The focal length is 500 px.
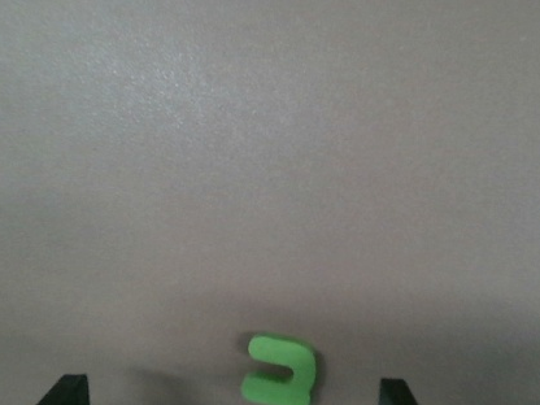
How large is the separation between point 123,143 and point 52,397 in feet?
0.299

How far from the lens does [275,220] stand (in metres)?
0.180

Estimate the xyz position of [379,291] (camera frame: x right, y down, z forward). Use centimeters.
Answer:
(3.9, 3.1, 17.6)

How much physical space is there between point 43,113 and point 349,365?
0.146m

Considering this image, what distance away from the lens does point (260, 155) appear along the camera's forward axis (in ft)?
0.595

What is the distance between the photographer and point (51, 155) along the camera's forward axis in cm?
18.8

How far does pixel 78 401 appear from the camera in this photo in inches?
5.57

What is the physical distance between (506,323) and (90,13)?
188 millimetres

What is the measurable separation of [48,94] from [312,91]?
9.9 cm

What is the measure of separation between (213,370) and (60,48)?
133mm

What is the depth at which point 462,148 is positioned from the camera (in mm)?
175

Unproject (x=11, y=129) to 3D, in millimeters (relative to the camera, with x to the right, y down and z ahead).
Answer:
(-98, -28, 190)

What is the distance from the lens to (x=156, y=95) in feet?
0.608

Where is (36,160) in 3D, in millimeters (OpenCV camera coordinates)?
(-88, -16, 189)

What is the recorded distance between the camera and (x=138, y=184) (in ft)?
0.607

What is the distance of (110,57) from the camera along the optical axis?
0.615 ft

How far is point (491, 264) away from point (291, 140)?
0.269ft

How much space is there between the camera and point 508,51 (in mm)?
175
